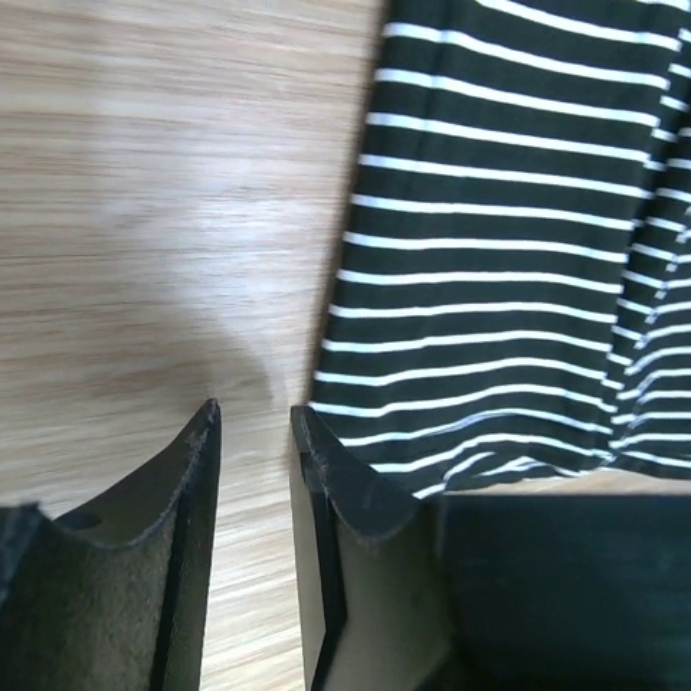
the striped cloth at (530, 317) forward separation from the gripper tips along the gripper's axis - 44 millimetres
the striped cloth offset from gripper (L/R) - 89 millimetres to the right
